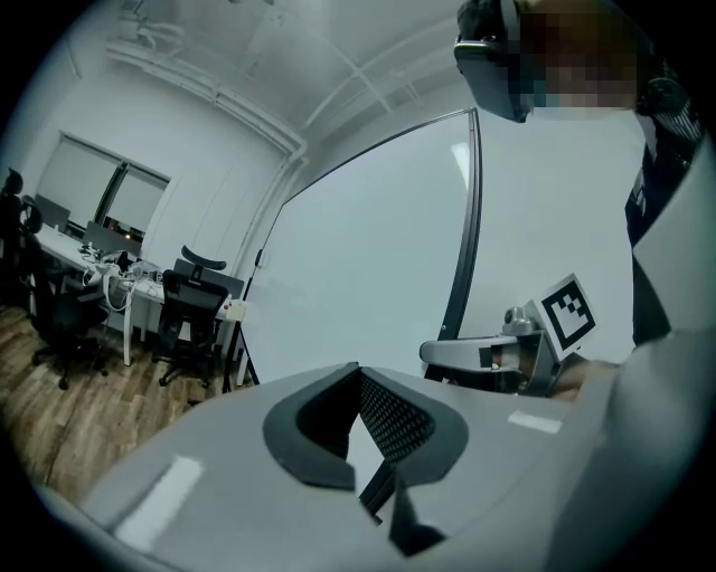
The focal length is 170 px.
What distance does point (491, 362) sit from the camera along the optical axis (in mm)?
119

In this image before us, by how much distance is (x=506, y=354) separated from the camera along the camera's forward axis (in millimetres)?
120

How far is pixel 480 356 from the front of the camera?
127 millimetres

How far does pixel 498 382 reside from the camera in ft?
0.483

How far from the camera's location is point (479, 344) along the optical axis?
13.2 cm

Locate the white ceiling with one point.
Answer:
(260, 69)

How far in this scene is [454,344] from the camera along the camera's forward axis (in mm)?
151

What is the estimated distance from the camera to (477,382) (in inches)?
6.61

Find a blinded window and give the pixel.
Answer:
[112,191]
